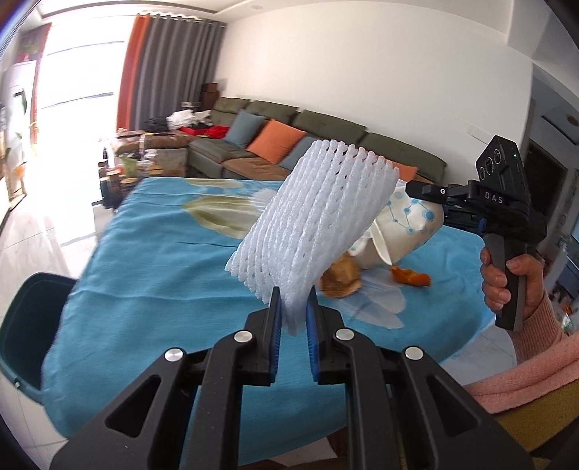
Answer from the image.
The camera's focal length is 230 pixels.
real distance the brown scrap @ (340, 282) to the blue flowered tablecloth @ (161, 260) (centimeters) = 21.5
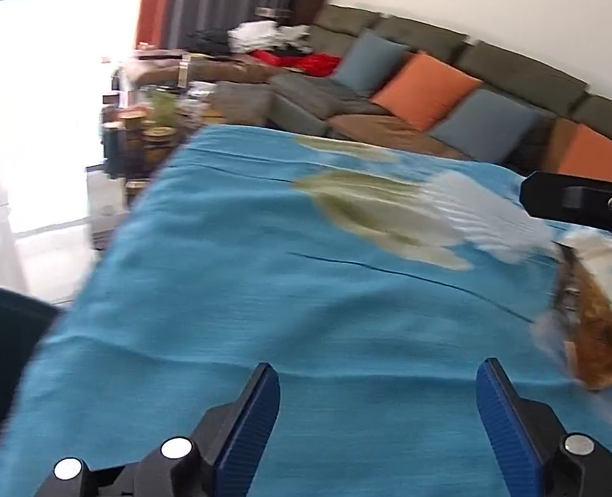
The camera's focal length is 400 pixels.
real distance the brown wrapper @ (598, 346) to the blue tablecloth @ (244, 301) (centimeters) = 21.6
